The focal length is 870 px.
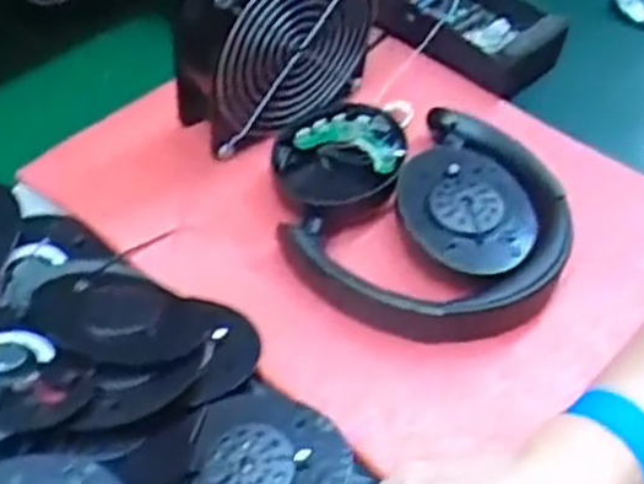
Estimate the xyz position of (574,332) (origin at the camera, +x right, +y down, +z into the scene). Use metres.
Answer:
(0.133, 0.048, 0.459)

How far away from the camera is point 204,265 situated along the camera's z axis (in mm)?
455

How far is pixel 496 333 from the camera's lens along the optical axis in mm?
449

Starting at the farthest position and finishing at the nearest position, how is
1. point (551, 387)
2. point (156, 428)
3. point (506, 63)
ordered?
point (506, 63)
point (551, 387)
point (156, 428)

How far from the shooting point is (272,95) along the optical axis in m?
0.51

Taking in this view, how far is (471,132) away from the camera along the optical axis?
0.52 metres

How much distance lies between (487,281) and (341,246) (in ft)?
0.28

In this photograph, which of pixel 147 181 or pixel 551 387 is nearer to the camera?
pixel 551 387

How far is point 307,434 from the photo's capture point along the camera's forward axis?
0.39 meters

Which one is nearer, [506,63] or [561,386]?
[561,386]

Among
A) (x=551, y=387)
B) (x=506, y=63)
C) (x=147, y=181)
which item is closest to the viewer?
(x=551, y=387)

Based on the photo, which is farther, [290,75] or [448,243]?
[290,75]

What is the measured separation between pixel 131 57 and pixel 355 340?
27.9cm

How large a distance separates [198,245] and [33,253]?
86 millimetres

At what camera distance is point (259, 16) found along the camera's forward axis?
457mm

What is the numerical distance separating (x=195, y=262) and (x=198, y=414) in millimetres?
94

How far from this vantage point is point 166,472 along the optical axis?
1.209 feet

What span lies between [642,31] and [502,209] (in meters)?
0.28

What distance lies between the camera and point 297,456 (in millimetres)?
377

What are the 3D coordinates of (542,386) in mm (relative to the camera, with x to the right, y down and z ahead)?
(110, 72, 432)

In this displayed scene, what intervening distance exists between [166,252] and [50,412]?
0.12 metres

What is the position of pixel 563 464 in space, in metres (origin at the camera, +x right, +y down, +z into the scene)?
(0.101, 0.093, 0.364)

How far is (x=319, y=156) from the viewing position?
505 millimetres
